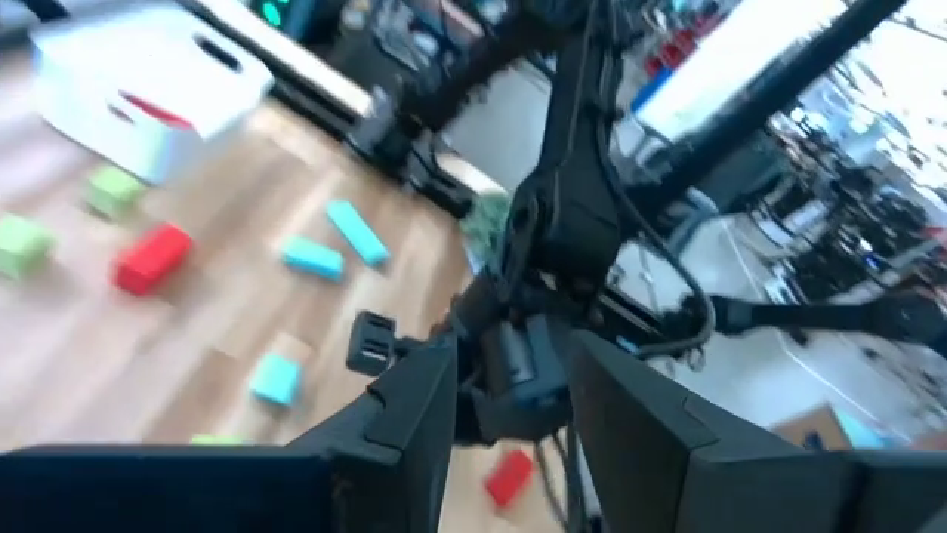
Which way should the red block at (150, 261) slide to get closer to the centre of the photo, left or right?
Right.
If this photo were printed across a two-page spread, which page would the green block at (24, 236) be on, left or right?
Left.
